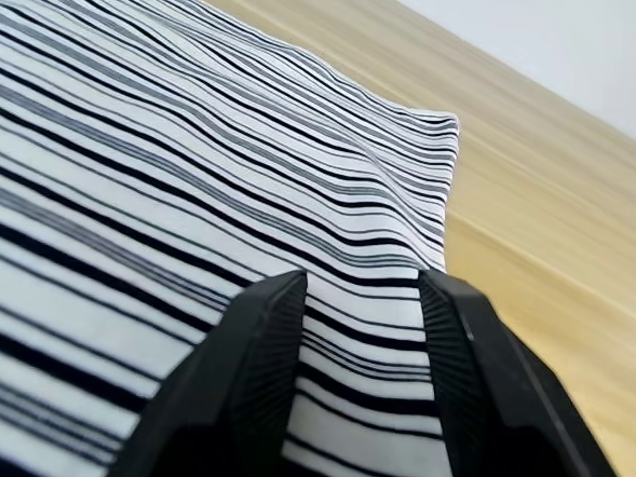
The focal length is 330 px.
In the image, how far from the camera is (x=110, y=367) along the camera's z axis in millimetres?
87

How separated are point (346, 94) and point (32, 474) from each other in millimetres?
233

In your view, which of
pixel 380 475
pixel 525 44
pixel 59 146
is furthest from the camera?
pixel 525 44

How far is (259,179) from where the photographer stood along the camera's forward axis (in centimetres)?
14.2

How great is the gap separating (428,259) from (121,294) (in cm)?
11.2

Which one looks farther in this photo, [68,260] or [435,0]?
[435,0]

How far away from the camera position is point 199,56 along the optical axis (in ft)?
0.632

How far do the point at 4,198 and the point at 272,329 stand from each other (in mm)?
97

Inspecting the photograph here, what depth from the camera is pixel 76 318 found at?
3.61 inches

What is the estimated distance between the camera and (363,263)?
127mm

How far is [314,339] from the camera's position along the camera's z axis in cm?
9.9

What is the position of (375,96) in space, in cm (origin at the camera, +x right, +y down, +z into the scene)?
(4.3, -10.5, 24.8)

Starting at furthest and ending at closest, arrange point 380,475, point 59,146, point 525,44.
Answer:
point 525,44, point 59,146, point 380,475

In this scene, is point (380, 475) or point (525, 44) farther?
point (525, 44)

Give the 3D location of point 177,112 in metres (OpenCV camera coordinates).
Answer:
(-0.061, -0.055, 0.149)

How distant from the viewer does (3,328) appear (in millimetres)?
87

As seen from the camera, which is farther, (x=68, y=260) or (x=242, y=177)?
(x=242, y=177)

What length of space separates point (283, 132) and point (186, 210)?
7.7cm

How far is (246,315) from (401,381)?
5.6cm

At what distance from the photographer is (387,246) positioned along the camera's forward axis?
0.135 metres

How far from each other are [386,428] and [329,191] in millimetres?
100

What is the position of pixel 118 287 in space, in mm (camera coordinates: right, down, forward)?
(-58, 14, 97)

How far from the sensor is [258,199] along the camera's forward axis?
5.30 inches
